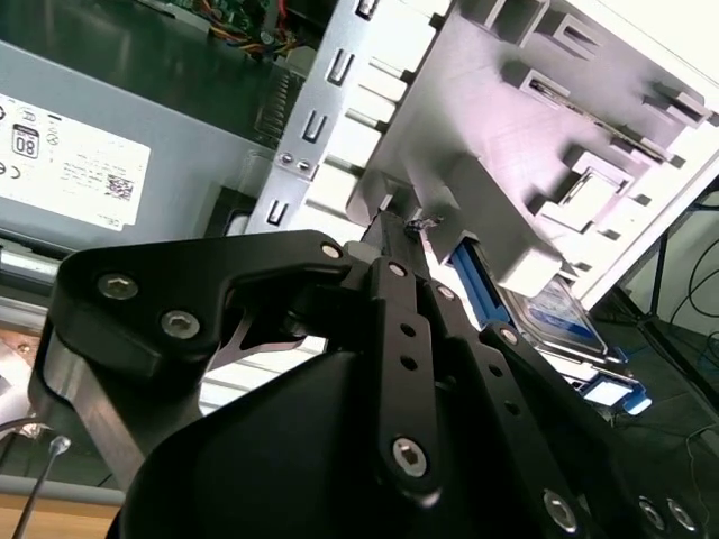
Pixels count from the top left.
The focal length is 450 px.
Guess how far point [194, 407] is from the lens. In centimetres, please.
7.5 centimetres.
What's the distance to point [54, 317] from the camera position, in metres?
0.072 metres.
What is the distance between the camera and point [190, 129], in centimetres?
16.7 centimetres.
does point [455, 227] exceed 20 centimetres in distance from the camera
Yes.
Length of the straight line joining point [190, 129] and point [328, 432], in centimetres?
13.8 centimetres.
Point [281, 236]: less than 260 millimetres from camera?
Yes.
